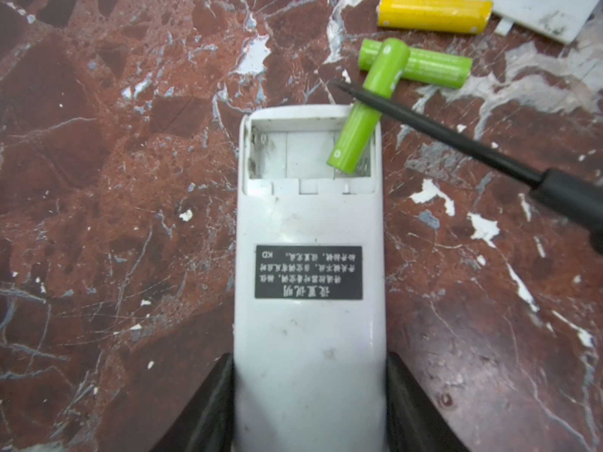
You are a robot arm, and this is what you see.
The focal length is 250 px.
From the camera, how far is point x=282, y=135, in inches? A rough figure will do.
Maybe 4 inches.
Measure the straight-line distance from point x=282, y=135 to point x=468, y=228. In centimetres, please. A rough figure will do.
Approximately 8 centimetres.
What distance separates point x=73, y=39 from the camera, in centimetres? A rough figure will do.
The camera is 15 centimetres from point x=73, y=39.
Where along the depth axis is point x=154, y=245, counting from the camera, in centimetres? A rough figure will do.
Point x=154, y=245 sits about 13 centimetres away.
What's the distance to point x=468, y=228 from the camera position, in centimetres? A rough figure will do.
Looks like 10 centimetres.
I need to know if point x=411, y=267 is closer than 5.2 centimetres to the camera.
No
